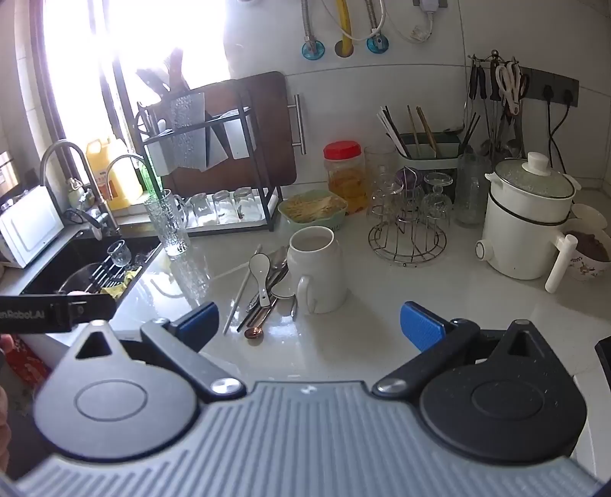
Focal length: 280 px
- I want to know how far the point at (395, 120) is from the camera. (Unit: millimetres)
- It's about 663 millimetres away.
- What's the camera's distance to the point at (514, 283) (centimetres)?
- I'd say 43 centimetres.
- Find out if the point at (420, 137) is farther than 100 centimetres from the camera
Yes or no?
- no
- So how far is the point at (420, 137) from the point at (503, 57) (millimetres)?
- Looks like 351 millimetres.
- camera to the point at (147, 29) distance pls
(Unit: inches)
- 24 inches.
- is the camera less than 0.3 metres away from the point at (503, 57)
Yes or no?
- no
